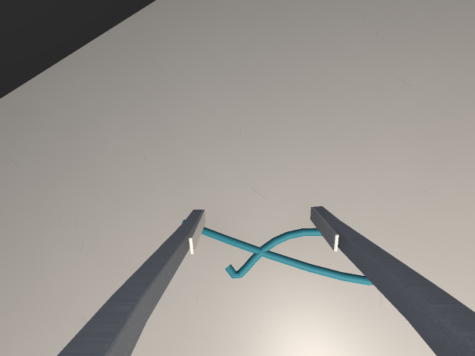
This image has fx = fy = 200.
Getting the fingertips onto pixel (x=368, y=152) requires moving 92 millimetres right, 45 millimetres up and 24 millimetres forward.
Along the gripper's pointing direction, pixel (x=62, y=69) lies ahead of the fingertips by 84 millimetres.
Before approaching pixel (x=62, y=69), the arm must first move 202 millimetres left and 125 millimetres up.
